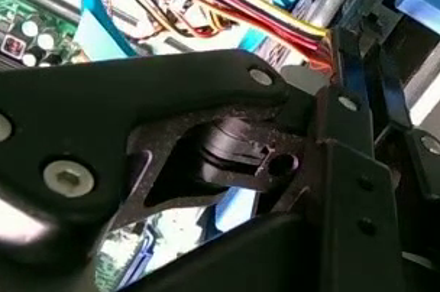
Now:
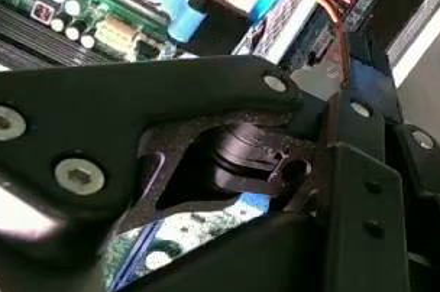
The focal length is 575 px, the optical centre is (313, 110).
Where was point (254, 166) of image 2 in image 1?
moved
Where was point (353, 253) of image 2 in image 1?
on the gripper
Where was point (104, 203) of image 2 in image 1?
on the gripper
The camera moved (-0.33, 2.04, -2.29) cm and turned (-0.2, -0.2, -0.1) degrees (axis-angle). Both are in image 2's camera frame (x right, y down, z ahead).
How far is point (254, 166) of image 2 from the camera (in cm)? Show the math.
Same point in image 1: it moved, so can't triangulate
Estimated depth ≈ 11.3 cm
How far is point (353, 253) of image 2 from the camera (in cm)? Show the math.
Same point in image 1: it moves with the camera, so can't triangulate
Estimated depth ≈ 7.8 cm
